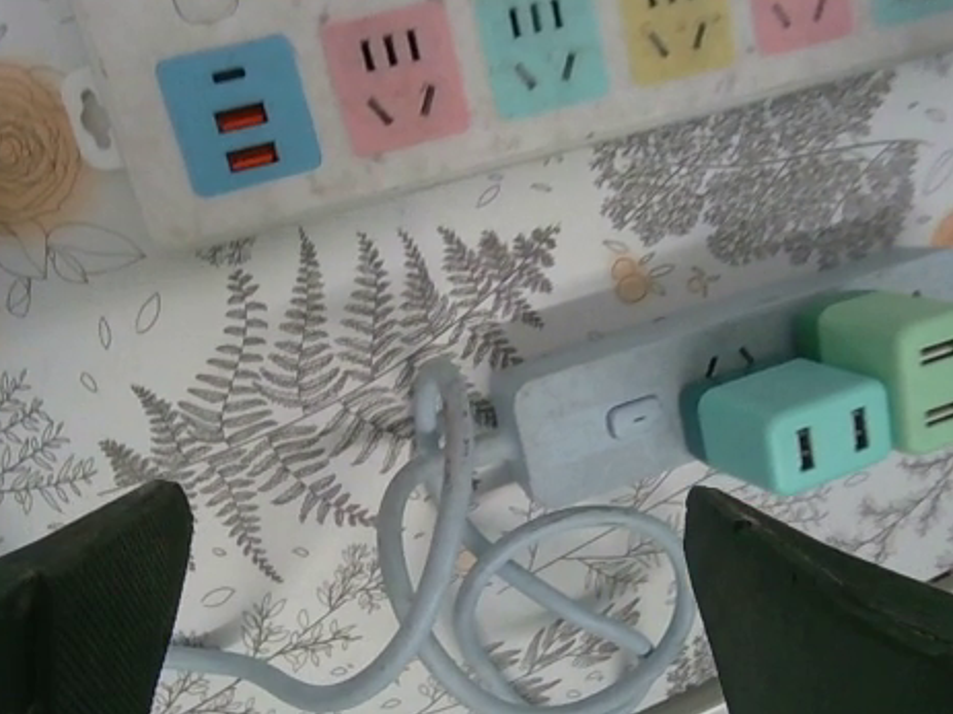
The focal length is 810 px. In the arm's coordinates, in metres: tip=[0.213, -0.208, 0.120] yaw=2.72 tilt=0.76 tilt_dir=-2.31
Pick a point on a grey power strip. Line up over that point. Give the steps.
Grey power strip: at (591, 408)
Going straight down, the gripper lands at: (336, 404)
Gap right in the image ≈ 0.074 m
Gap up in the image ≈ 0.000 m
Image right, in the arm's axes = (cos(yaw), sin(yaw)) = (cos(2.72), sin(2.72)) = (-0.912, 0.409)
Image up, in the arm's axes = (-sin(yaw), cos(yaw)) = (-0.409, -0.912)
Move = gap right · image right + gap up · image up = 0.074 · (-0.912, 0.409) + 0.000 · (-0.409, -0.912) = (-0.067, 0.030) m
New position = tip + move = (0.213, -0.208) + (-0.067, 0.030) = (0.146, -0.178) m
Distance to move = √((-0.067)² + 0.030²) = 0.073 m
Lined up to begin with (within 0.02 m)? 0.073 ≥ 0.02, so no
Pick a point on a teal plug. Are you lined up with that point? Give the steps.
Teal plug: at (793, 426)
Going straight down, the gripper lands at: (336, 404)
Gap right in the image ≈ 0.111 m
Gap up in the image ≈ 0.001 m
Image right, in the arm's axes = (cos(yaw), sin(yaw)) = (cos(2.72), sin(2.72)) = (-0.912, 0.409)
Image up, in the arm's axes = (-sin(yaw), cos(yaw)) = (-0.409, -0.912)
Move = gap right · image right + gap up · image up = 0.111 · (-0.912, 0.409) + 0.001 · (-0.409, -0.912) = (-0.102, 0.044) m
New position = tip + move = (0.213, -0.208) + (-0.102, 0.044) = (0.111, -0.164) m
Distance to move = √((-0.102)² + 0.044²) = 0.111 m
Lined up (within 0.02 m)? 0.111 ≥ 0.02, so no
